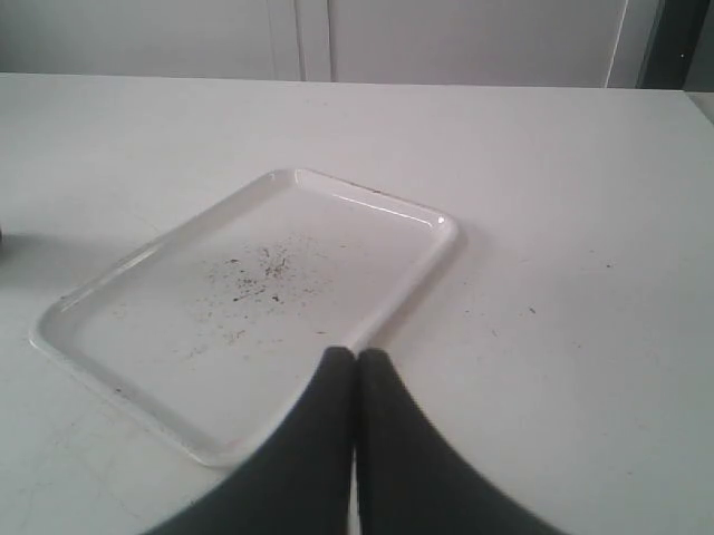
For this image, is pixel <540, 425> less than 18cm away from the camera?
nope
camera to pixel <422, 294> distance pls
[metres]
0.379m
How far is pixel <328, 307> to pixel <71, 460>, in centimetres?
16.8cm
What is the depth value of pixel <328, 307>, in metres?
0.370m
